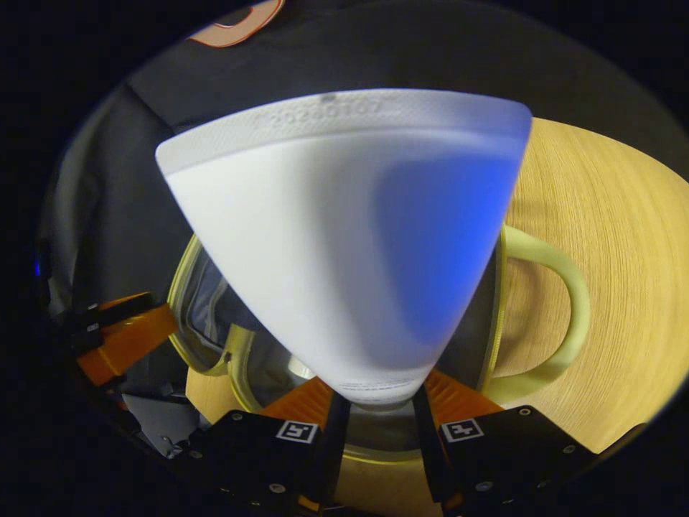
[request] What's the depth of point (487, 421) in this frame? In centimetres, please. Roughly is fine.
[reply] 5 cm
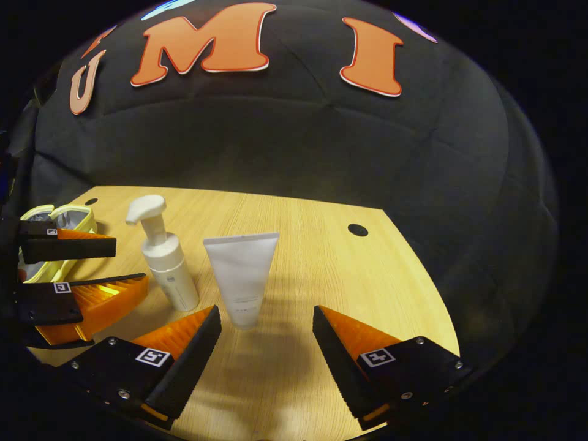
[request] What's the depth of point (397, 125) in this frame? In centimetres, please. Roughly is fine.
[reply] 41 cm
